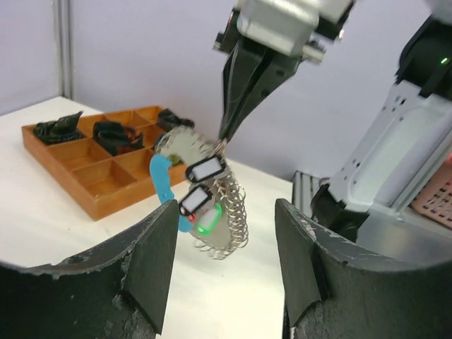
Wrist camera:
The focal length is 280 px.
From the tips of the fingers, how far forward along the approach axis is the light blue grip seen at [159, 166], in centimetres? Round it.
Moving straight along its axis, the tool tip reaches the level of the light blue grip seen at [159, 166] after 14cm.

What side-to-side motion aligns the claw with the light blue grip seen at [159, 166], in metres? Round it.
Relative to the jaws, the side-to-side position of the light blue grip seen at [159, 166] is 0.09m left.

